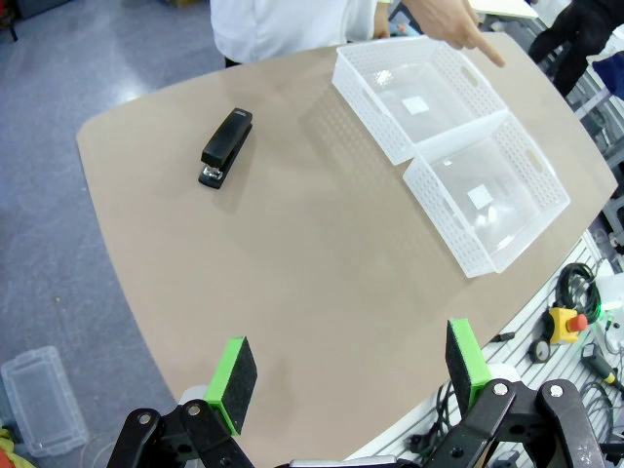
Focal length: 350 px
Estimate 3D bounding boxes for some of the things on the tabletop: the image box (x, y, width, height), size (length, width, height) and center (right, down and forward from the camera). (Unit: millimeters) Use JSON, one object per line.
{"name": "black stapler", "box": [199, 108, 54, 81], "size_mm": [109, 39, 60], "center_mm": [-113, -118, 462]}

